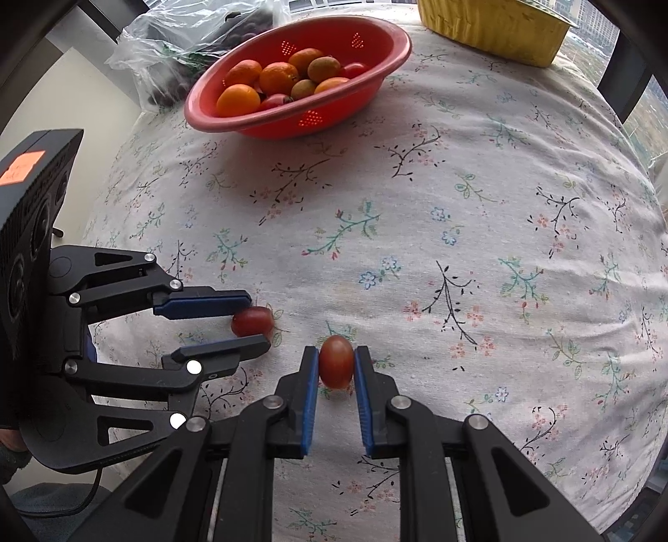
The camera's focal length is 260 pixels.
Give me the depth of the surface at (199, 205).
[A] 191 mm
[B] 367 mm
[A] 191 mm
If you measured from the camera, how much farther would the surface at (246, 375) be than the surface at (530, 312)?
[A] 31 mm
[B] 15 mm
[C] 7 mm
[A] 31 mm
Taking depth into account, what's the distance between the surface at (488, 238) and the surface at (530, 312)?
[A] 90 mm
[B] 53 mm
[B] 53 mm
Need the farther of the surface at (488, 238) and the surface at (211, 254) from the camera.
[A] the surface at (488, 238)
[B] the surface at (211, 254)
[B] the surface at (211, 254)
